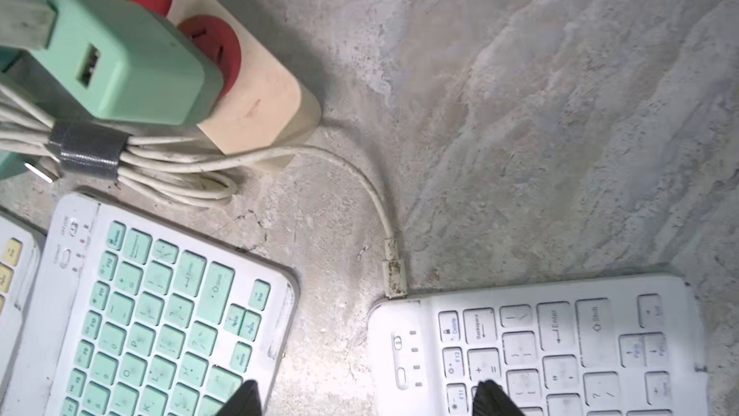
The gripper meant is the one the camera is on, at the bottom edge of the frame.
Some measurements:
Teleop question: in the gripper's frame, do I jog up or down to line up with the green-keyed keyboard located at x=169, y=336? down
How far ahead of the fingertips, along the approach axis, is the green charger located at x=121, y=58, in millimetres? about 44mm
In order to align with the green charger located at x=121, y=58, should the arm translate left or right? left
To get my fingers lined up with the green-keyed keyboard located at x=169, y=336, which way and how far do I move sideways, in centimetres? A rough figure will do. left by 11cm
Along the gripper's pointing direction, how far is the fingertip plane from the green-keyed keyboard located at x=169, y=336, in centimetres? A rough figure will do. about 7cm
